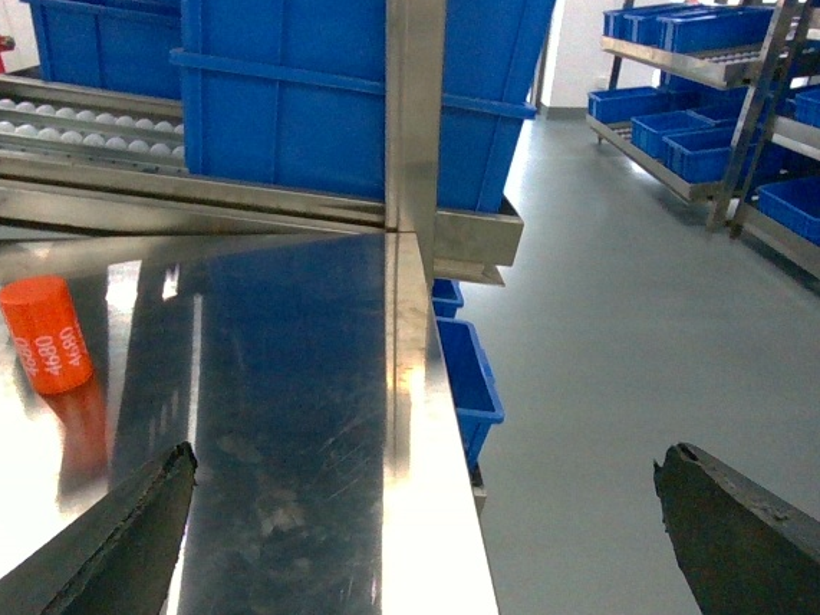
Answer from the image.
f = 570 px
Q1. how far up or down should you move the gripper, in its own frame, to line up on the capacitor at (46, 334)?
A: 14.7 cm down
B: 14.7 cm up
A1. A

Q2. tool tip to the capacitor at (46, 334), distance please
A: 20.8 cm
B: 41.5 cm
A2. B

